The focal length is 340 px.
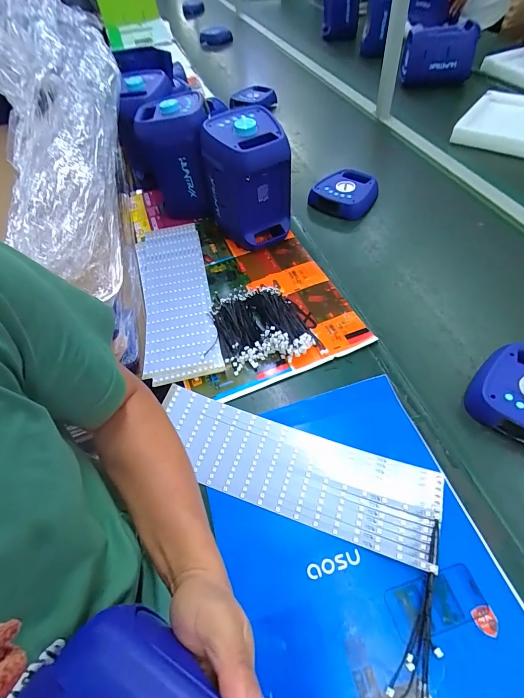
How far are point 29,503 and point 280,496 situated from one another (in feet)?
1.223

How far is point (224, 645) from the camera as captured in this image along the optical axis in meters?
0.197

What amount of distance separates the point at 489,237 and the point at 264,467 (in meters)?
0.694

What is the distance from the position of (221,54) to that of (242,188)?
3.083ft

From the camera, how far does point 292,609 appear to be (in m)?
0.430

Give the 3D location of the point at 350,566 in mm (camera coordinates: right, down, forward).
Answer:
(116, 285, 449)

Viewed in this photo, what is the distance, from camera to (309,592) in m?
0.440

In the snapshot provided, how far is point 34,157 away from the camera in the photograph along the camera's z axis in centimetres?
45.8

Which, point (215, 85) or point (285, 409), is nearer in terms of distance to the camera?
point (285, 409)

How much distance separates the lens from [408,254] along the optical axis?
79.8 cm

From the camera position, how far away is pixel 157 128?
0.725 metres

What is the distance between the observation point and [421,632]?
40.1 cm

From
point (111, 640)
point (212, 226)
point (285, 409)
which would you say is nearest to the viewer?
point (111, 640)

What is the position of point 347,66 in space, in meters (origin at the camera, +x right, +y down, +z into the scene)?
(0.261, -0.857, 1.042)

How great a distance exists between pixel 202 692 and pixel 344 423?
412mm

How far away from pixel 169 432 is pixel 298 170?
2.899 ft

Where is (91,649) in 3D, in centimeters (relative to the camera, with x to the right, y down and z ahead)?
(-10.0, 17.7, 20.2)

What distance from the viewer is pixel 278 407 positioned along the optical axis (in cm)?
58.0

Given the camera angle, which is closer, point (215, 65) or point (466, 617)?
point (466, 617)

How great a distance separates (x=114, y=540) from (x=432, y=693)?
1.258 ft

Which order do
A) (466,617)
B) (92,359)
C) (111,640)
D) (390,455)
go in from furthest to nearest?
(390,455) > (466,617) > (92,359) > (111,640)

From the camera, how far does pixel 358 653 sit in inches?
15.69

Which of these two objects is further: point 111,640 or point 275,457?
point 275,457
